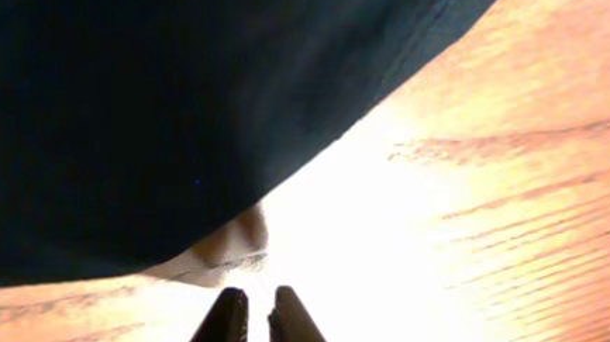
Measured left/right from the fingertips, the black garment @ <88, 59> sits 2cm to the left.
